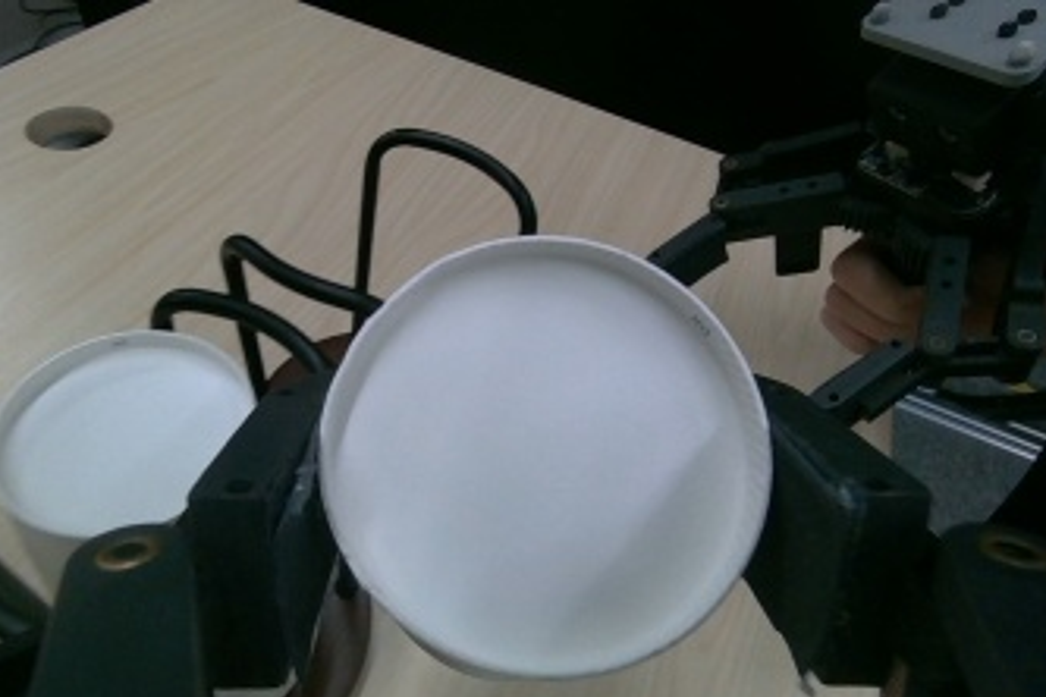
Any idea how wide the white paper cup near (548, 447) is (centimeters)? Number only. 5.2
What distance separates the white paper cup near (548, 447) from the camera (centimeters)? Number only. 8.2
